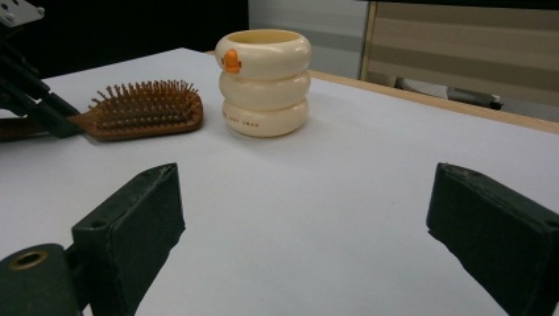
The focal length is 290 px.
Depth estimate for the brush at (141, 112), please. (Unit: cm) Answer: 31.8 cm
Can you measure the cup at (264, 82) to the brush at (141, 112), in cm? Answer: 14.5 cm
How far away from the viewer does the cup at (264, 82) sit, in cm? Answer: 28.5 cm
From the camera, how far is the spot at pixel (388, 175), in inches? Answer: 10.3 in
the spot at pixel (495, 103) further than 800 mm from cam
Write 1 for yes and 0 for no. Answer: 1
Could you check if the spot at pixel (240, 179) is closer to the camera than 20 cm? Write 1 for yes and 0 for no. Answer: 0
